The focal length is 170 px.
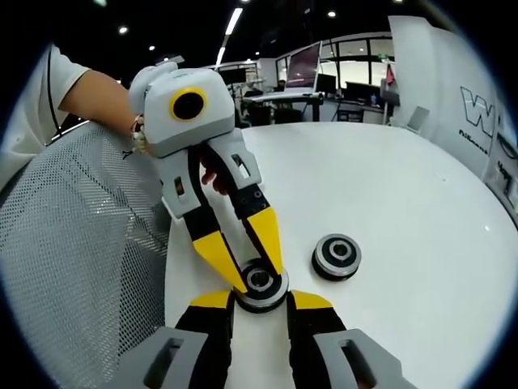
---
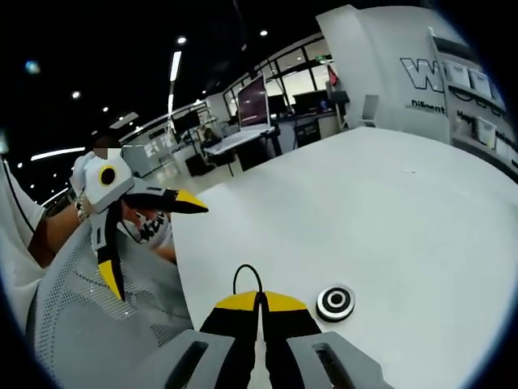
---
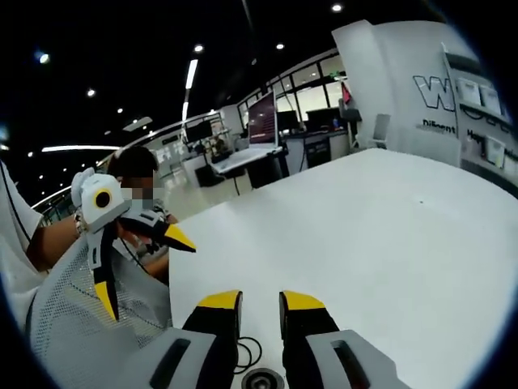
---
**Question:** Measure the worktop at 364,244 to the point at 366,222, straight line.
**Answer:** Around 71mm.

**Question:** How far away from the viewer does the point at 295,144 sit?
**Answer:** Maybe 1931mm.

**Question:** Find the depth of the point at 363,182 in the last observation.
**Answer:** Roughly 478mm from the viewpoint.

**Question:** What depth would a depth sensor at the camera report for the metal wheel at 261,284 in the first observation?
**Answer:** Roughly 116mm.

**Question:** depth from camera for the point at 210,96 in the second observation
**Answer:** Maybe 4216mm.

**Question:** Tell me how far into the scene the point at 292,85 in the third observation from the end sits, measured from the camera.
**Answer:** Somewhere near 661mm.

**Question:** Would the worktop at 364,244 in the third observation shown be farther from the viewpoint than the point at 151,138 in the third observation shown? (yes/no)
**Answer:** No

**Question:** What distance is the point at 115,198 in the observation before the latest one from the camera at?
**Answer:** Somewhere near 171mm.

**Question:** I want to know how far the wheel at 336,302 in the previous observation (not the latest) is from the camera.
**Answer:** It's roughly 145mm from the lens.

